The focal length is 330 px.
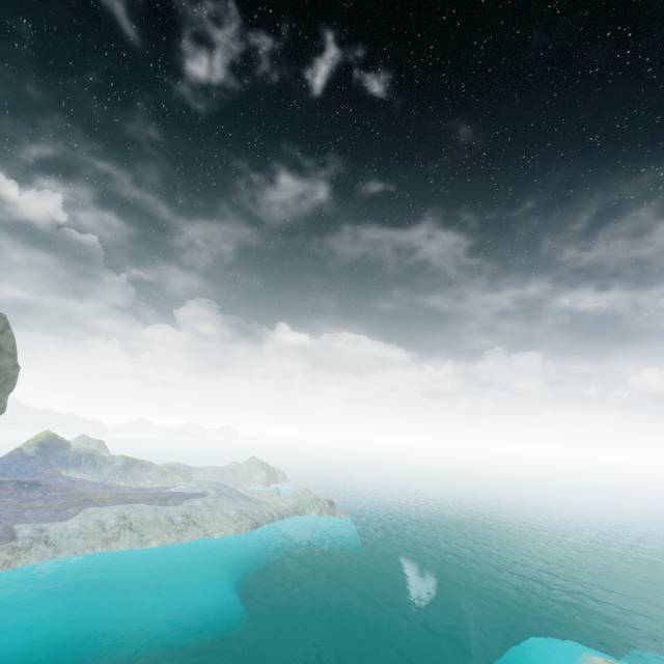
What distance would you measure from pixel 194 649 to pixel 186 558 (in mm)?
10780

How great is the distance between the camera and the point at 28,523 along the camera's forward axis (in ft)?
116

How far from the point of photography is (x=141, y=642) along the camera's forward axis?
26953 millimetres

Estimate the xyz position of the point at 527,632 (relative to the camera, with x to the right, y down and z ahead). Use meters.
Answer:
(26.58, 40.82, 45.12)

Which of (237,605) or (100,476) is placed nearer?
(237,605)

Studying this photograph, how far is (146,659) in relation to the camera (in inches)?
1043

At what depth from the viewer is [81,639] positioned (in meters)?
25.7

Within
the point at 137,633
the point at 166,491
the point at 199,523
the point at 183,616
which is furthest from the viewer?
the point at 166,491

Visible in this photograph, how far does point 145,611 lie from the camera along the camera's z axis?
28734 mm

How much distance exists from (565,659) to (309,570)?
1482 inches

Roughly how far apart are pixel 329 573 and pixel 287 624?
1143 centimetres

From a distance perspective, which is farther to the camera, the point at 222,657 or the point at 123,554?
the point at 123,554

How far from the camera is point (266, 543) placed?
47.7 meters

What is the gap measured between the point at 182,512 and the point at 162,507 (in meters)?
2.67

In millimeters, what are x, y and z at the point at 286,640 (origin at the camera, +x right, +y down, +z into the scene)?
(-5187, 35473, 38156)

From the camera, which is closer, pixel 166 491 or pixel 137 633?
pixel 137 633

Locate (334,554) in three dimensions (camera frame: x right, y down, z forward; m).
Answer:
(0.42, 35.82, 53.44)

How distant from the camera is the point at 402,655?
3731 centimetres

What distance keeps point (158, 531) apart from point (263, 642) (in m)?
17.1

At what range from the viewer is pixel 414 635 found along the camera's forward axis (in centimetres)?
4053

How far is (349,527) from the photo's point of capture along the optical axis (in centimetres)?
5681

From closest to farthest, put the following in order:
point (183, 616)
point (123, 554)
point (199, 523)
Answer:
point (183, 616) < point (123, 554) < point (199, 523)

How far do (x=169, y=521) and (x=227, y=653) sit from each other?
18236 millimetres
